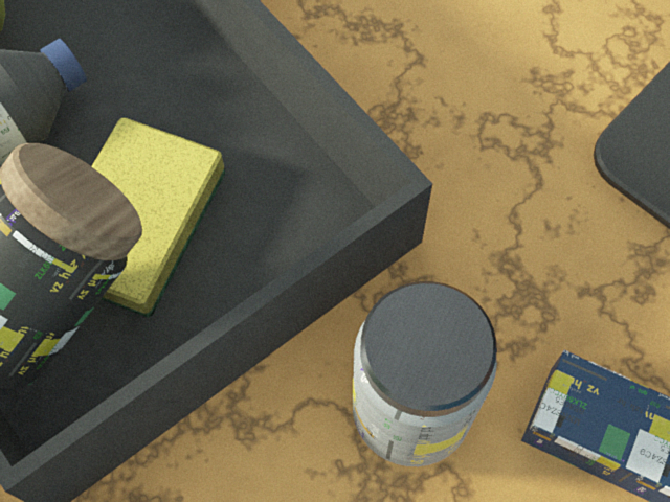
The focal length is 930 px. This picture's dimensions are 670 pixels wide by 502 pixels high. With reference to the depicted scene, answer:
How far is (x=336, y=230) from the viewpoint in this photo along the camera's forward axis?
562 millimetres

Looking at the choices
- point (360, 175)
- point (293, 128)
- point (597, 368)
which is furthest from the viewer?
point (293, 128)

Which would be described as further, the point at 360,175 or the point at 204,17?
the point at 204,17

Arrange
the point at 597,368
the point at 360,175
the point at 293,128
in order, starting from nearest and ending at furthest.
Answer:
the point at 597,368
the point at 360,175
the point at 293,128

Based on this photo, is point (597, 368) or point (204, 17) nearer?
point (597, 368)

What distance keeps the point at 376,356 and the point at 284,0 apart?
31.9cm

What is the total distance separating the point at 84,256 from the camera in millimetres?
435

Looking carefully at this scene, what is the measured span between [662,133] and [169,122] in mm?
311

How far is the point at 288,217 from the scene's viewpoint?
56.6cm

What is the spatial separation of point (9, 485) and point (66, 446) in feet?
0.10

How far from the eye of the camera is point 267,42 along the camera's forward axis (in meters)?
0.55

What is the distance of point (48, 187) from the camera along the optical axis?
43.0 cm

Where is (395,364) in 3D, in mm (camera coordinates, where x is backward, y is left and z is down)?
(-409, -27, 50)

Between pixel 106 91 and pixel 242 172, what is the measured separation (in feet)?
0.36

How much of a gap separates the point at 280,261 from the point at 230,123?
4.02 inches

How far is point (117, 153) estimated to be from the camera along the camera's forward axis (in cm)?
55.7

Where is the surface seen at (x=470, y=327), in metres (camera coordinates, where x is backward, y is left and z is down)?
(-0.415, -0.061, 0.034)

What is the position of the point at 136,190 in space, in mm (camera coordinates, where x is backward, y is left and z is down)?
(-546, 117, -35)

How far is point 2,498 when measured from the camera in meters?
0.50

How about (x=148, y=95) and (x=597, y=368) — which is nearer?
(x=597, y=368)

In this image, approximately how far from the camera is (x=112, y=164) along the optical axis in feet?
1.82

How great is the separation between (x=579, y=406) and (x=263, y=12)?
11.15 inches

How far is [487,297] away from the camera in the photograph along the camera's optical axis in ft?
1.79
